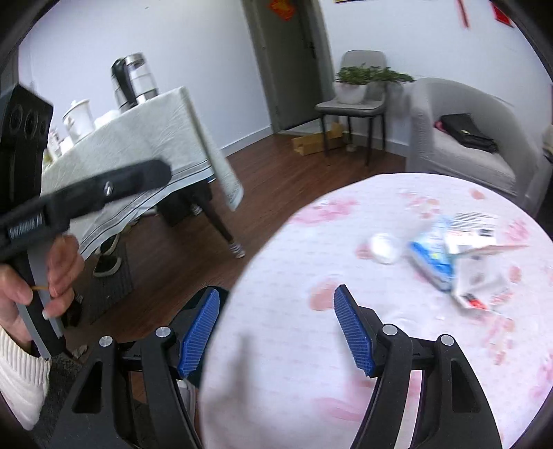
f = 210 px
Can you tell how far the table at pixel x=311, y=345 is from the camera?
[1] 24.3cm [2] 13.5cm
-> [2] 13.5cm
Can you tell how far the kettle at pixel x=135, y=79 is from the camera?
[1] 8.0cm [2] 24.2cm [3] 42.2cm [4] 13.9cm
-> [3] 42.2cm
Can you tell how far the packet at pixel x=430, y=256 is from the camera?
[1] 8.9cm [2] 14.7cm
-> [2] 14.7cm
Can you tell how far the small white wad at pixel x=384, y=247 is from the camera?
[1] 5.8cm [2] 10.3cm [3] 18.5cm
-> [3] 18.5cm
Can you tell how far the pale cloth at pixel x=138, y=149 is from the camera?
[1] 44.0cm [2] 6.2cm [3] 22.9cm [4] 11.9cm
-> [1] 44.0cm
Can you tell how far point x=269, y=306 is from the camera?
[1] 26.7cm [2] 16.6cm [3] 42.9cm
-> [2] 16.6cm
